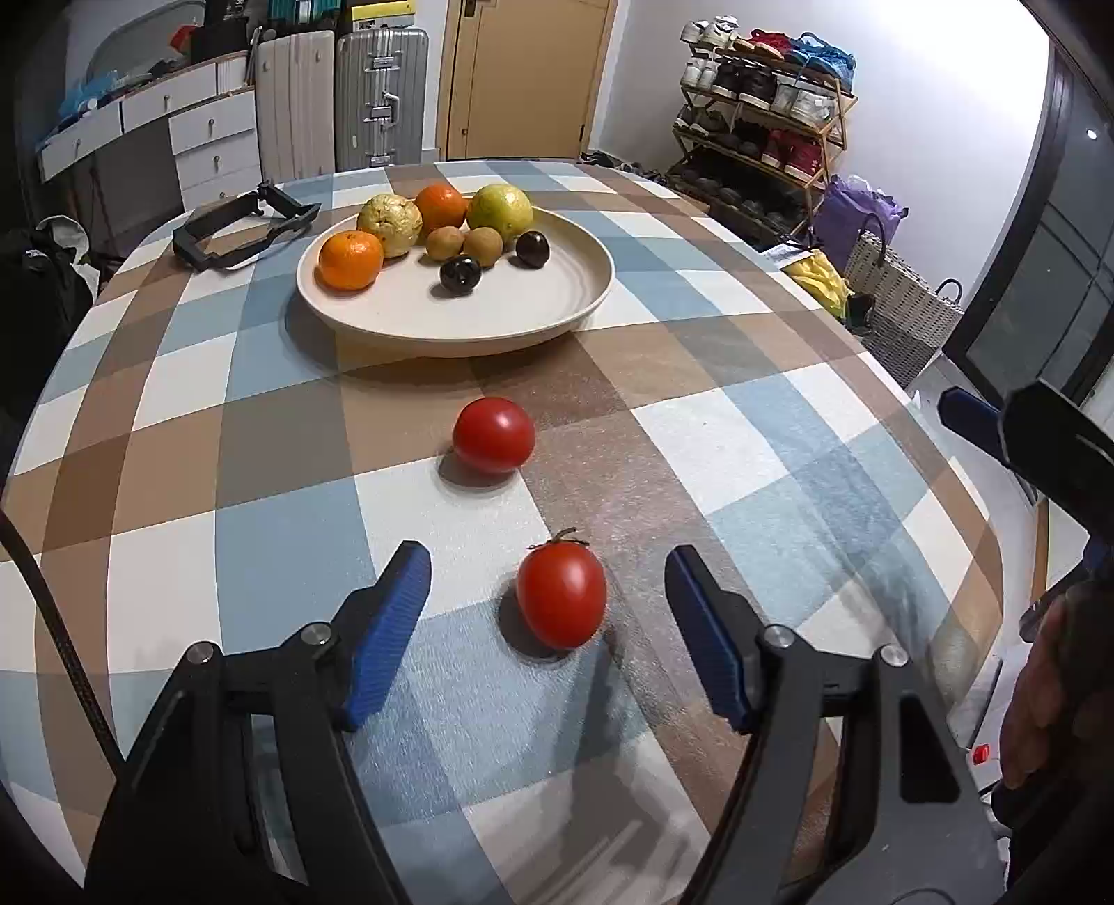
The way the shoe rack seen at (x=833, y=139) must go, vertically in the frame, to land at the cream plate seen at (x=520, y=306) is down.
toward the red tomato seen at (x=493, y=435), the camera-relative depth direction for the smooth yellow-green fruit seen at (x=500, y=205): closer
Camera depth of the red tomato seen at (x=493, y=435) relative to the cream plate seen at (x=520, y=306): closer.
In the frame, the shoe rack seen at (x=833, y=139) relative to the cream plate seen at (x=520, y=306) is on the right.
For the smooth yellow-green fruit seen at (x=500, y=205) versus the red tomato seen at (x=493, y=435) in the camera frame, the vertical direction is up.
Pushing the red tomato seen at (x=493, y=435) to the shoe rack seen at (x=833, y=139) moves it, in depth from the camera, farther
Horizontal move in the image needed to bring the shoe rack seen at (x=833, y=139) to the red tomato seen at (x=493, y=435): left.
